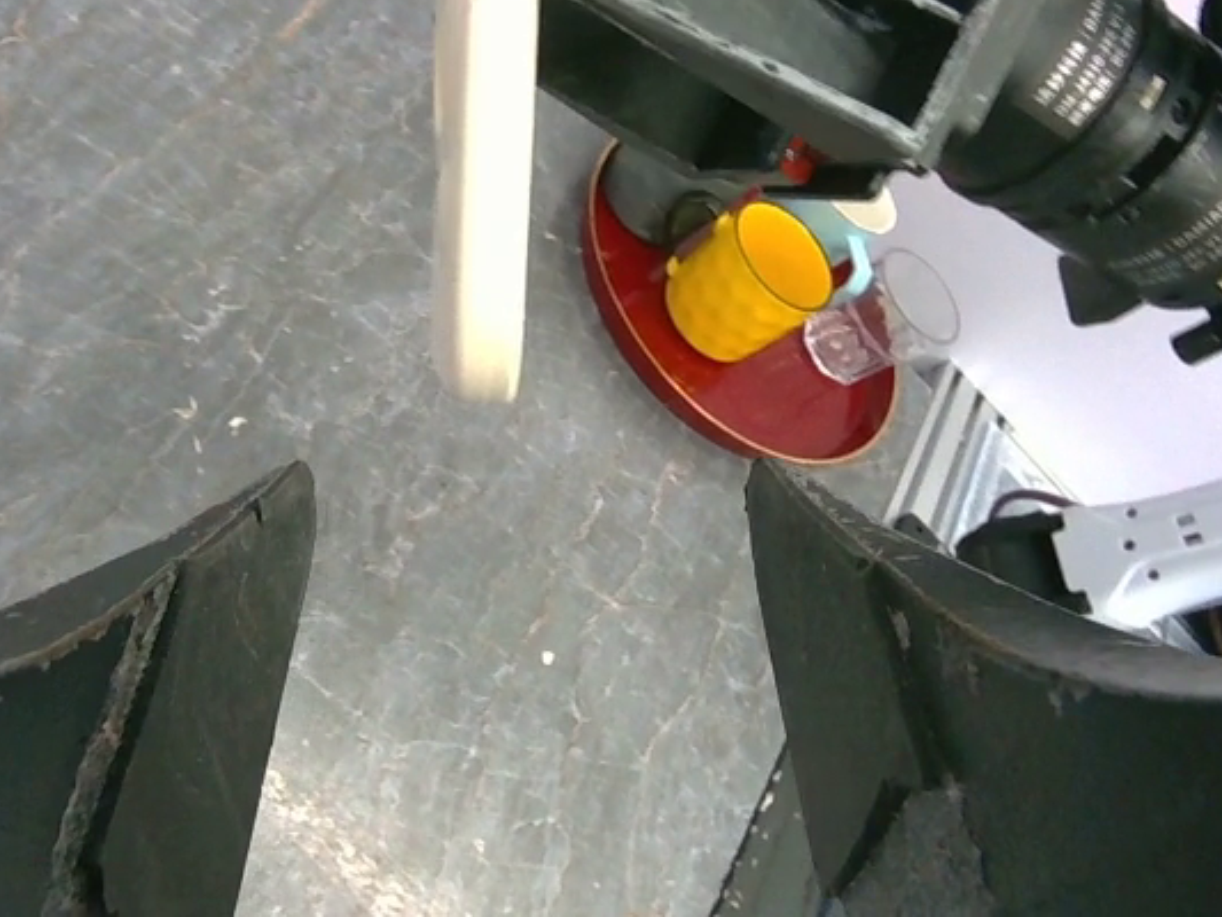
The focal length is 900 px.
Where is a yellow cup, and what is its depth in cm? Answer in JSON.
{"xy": [753, 280], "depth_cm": 58.2}
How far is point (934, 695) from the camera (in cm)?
8.0
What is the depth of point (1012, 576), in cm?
51.9
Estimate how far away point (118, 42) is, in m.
0.513
